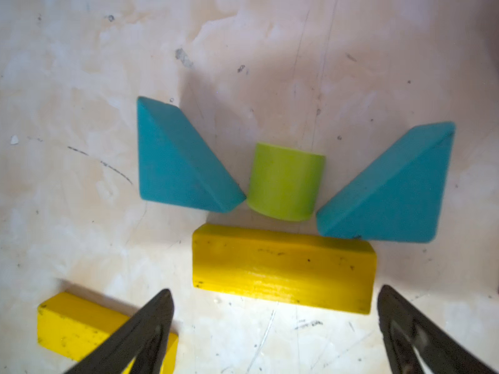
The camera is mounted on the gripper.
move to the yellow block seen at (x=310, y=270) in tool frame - Right: 1.8 centimetres, up: 0.9 centimetres, forward: 1.0 centimetres.
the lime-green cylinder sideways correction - Right: 0.5 centimetres.
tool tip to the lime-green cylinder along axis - 2.3 centimetres.
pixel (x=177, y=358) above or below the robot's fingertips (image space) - Below.
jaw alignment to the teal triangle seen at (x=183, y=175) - Left: 3.7 centimetres, up: 5.2 centimetres.
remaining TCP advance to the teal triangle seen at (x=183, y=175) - 1.6 centimetres.
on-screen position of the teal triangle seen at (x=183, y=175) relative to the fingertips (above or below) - Above.
